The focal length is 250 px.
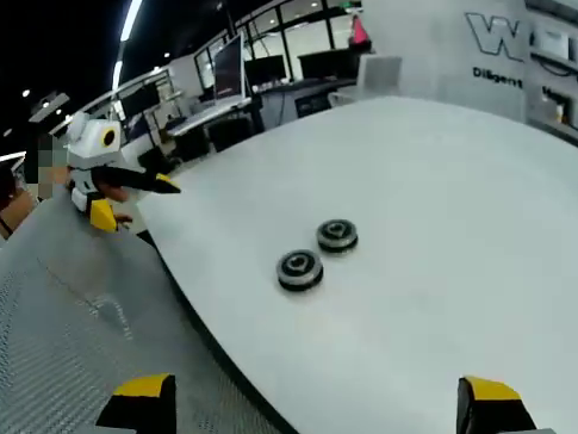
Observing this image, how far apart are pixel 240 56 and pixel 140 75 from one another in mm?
4932

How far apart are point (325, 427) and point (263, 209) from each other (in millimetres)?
299

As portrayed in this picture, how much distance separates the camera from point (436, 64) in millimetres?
1727

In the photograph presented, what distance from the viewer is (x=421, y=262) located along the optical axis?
214 mm

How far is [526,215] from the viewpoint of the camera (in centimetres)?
22.2

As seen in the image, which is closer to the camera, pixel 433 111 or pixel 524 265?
pixel 524 265

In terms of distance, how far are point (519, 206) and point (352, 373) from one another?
12.40 inches

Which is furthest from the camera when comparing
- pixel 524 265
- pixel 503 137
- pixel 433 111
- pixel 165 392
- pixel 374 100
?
pixel 374 100

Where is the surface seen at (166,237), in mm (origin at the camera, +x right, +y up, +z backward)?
(-211, -29, -395)

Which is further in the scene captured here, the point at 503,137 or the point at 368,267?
the point at 503,137

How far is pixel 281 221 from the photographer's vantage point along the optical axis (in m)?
0.334

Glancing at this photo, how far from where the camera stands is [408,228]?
26.0 centimetres

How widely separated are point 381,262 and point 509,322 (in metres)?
0.135

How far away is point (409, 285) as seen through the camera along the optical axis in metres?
0.196

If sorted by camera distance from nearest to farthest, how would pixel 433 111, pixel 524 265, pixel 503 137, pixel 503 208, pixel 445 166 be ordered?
pixel 524 265 → pixel 503 208 → pixel 445 166 → pixel 503 137 → pixel 433 111

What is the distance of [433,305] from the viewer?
172 mm

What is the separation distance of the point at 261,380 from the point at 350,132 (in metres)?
0.599

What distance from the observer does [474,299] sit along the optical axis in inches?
6.34

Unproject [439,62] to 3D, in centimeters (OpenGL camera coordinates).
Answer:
(129.7, 150.9, -170.4)

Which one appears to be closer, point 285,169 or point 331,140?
point 285,169

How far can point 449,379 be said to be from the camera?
4.63 inches

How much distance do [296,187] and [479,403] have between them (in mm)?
378

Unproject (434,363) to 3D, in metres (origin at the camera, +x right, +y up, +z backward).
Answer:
(0.101, -0.100, -0.132)
